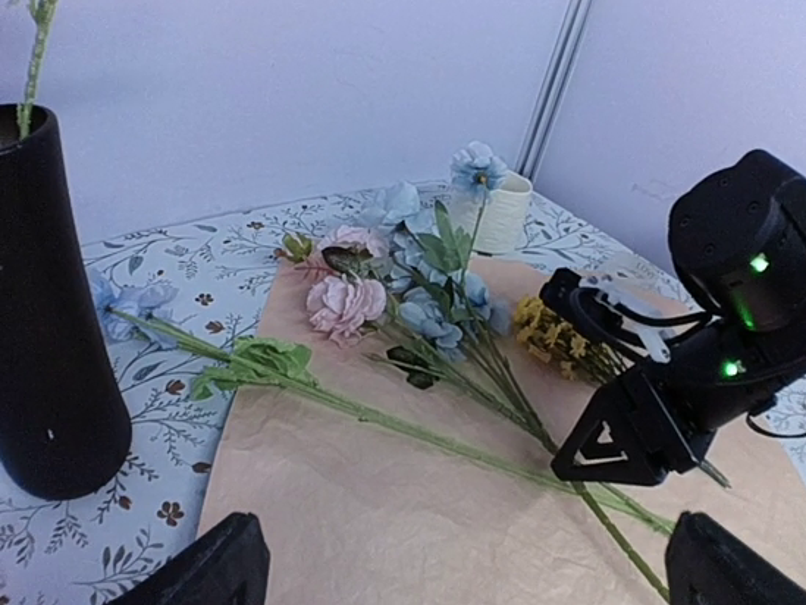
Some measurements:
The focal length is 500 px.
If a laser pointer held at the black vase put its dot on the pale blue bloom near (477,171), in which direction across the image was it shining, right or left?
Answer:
Right
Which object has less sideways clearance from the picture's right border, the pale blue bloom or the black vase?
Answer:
The pale blue bloom
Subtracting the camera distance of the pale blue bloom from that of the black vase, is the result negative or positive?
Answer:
Negative
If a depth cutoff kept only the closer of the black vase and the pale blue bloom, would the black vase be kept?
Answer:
Yes
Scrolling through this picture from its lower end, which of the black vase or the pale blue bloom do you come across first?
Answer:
The black vase
